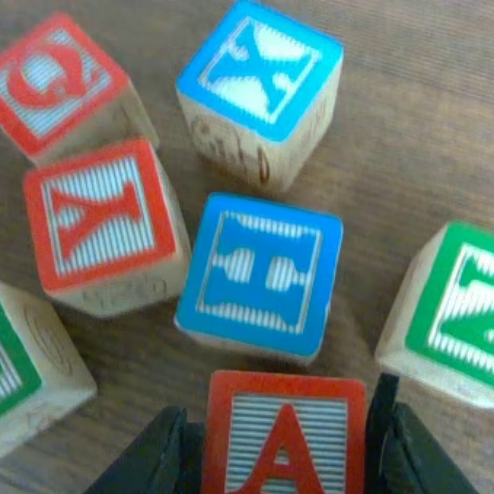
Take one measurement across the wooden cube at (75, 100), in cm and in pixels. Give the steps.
Actual span ≈ 3.0 cm
Endpoints: (21, 148), (118, 64)
Span in pixels = √((118 − 21)² + (148 − 64)²) = 128 px
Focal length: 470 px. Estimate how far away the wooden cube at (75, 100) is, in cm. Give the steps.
Depth = focal length × actual span / span in pixels = 470 × 3.0 / 128 = 11.0 cm
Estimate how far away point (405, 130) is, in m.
0.137
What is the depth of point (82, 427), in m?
0.120
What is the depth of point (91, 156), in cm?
10.6
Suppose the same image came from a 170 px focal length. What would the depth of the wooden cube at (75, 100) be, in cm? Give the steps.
Depth = focal length × actual span / span in pixels = 170 × 3.0 / 128 = 4.0 cm
